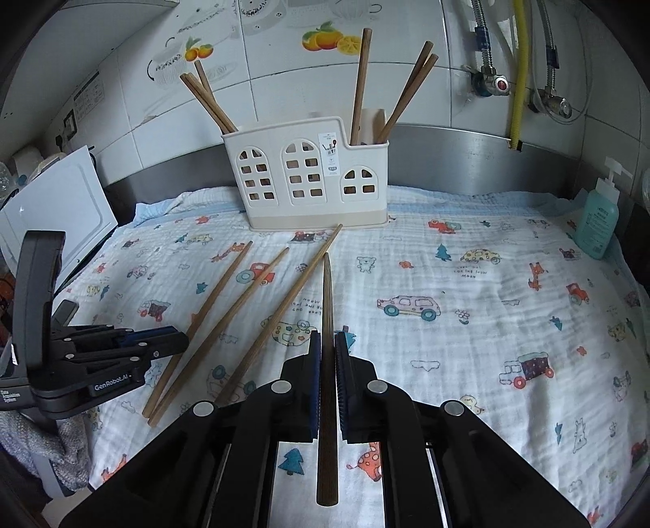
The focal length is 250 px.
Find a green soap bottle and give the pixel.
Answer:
(597, 215)

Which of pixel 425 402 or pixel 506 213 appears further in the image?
pixel 506 213

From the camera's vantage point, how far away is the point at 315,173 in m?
0.266

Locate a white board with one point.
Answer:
[53,211]

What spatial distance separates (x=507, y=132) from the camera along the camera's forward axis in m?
0.293

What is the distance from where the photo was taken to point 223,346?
19.7 cm

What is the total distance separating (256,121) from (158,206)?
287 millimetres

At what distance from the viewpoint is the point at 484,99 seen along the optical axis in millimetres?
270

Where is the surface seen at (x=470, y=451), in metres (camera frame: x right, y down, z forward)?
(0.038, 0.046, 0.045)

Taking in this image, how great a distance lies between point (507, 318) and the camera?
17.8 cm

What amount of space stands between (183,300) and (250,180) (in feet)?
0.538

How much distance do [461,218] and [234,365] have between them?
32.8 cm

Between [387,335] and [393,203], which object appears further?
[393,203]

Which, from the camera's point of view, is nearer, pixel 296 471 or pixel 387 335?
pixel 296 471

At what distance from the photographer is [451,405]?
0.064 metres

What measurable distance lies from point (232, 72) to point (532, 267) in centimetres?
53.4

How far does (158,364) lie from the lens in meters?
0.186

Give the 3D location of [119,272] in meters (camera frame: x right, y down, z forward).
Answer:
(-0.340, -0.006, 0.313)

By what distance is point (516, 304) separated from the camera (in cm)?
18.6

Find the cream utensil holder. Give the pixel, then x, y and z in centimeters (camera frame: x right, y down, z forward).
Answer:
(305, 175), at (-2.1, -11.5, 26.9)
